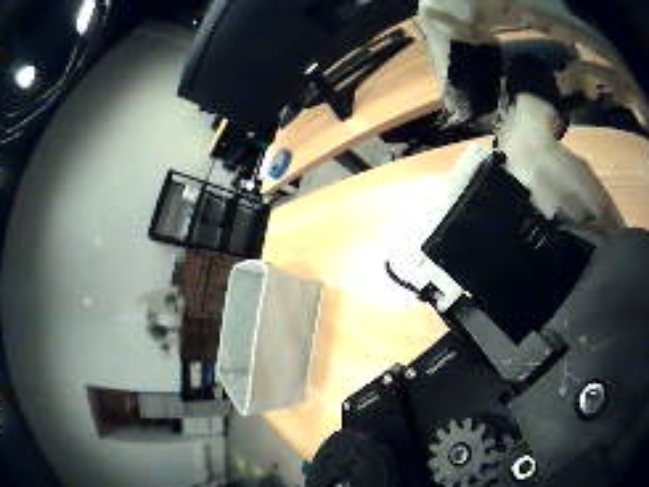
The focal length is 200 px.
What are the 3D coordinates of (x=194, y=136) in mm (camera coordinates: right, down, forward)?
(-1875, -1629, 2429)

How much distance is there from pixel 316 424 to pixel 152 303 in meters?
2.527

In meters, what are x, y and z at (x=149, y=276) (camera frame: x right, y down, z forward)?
(-2.118, 0.349, 1.894)

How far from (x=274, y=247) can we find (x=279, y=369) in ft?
1.460

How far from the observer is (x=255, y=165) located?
2.579 metres

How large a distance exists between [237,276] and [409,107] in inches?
23.65

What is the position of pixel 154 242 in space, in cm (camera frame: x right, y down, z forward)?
(-208.7, -6.8, 199.6)

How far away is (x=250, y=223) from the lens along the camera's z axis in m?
2.933

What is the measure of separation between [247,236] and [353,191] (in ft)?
8.789

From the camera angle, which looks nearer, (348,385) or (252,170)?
(348,385)

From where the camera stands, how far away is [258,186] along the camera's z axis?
2408 millimetres

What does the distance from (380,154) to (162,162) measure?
2.687 meters

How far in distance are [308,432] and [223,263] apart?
2.208m

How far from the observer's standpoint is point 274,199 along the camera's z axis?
9.089 feet

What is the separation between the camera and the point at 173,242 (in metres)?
2.009

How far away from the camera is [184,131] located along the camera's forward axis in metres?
2.313

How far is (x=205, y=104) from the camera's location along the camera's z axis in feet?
1.941

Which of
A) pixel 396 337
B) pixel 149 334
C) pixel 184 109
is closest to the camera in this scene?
pixel 396 337

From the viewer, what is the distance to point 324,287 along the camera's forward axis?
47.8 cm

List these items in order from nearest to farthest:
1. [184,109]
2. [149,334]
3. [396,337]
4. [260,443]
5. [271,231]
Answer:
[396,337]
[271,231]
[260,443]
[149,334]
[184,109]

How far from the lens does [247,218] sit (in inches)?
114.43

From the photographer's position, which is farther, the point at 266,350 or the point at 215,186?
the point at 215,186
